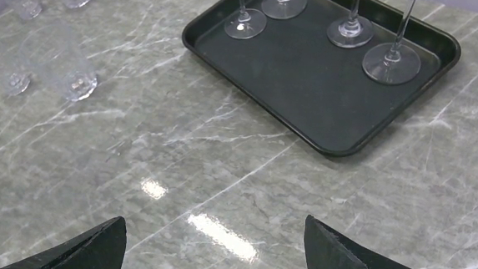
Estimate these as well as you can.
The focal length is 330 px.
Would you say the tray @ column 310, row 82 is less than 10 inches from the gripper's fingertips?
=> no
